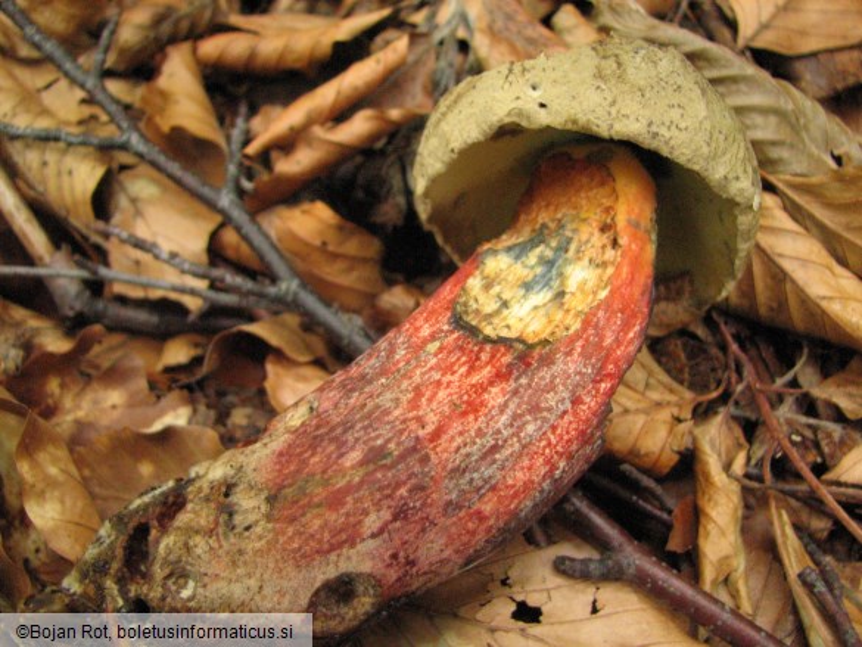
For the mushroom cap, is its width over 9.3 cm?
(A) Yes (B) No
B
What is the direct line distance between the mushroom cap seen at x=597, y=108 and the bolete mushroom seen at x=442, y=373?
(A) 6.3 cm (B) 13.6 cm (C) 9.2 cm
A
From this vantage point, how far off is the dry brown leaf seen at x=721, y=509?
(A) 24.7 cm (B) 11.3 cm
A
Measure the width of the dry brown leaf seen at x=721, y=509 from the image. I need it in centimetres.
1.1 cm.
